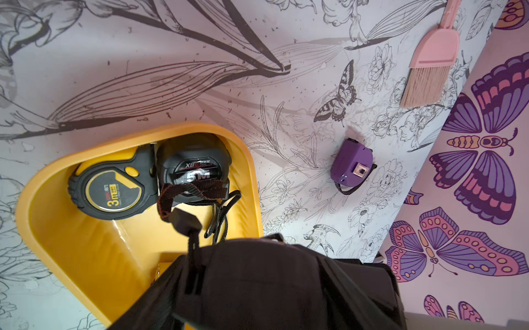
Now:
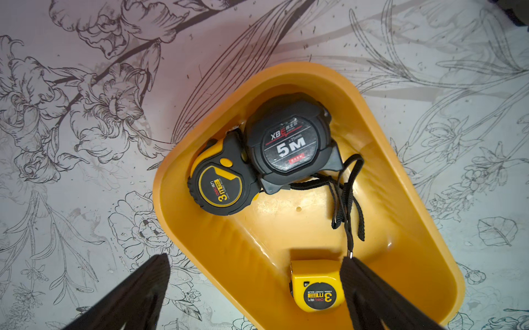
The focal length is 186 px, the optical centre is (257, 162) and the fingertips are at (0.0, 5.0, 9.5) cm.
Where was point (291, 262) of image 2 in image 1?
[159, 264]
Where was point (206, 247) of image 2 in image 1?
[71, 253]
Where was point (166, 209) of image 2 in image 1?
[33, 209]
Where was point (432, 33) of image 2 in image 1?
[293, 132]
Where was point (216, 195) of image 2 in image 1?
[106, 199]
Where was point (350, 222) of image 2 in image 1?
[218, 234]
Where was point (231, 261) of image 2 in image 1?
[96, 266]
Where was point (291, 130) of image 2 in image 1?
[203, 165]
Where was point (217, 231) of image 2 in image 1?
[88, 234]
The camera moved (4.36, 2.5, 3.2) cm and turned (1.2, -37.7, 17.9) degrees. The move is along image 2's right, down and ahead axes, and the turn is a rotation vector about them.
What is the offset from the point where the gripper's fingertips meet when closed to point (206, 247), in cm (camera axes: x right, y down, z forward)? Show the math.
Same point in image 1: (71, 253)
Lens distortion: small
Corrected for the turn = (71, 253) rotated by (-1.2, 37.7, -17.9) degrees = (256, 257)
Parallax in x = 256 - 206 = 50 px
Pixels from centre = 256 - 257 = -1 px
Depth = (focal length × move right - pixels from centre × move ahead) / parallax = (186 × 4.36 - (-1) × 3.2) / 50 = (810.96 - (-3.2)) / 50 = 814.16 / 50 = 16.3 cm
Right of the camera ≈ -4.5 cm
Down from the camera ≈ 7.1 cm
Offset = (right, down, depth) - fingertips = (-4.5, 7.1, 16.3) - (0.0, 5.0, 9.5) = (-4.5, 2.1, 6.8) cm
If I closed now, would that point be between the fingertips? no
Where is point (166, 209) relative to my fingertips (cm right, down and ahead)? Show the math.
Same point in image 1: (33, 209)
Lens distortion: small
Corrected for the turn = (33, 209) rotated by (-1.2, 37.7, -17.9) degrees = (229, 226)
Parallax in x = 229 - 166 = 63 px
Pixels from centre = 229 - 257 = -28 px
Depth = (focal length × move right - pixels from centre × move ahead) / parallax = (186 × 4.36 - (-28) × 3.2) / 63 = (810.96 - (-89.6)) / 63 = 900.56 / 63 = 14.3 cm
Right of the camera ≈ -7.0 cm
Down from the camera ≈ 3.4 cm
Offset = (right, down, depth) - fingertips = (-7.0, 3.4, 14.3) - (0.0, 5.0, 9.5) = (-7.0, -1.6, 4.8) cm
If I closed now, would that point be between the fingertips? no
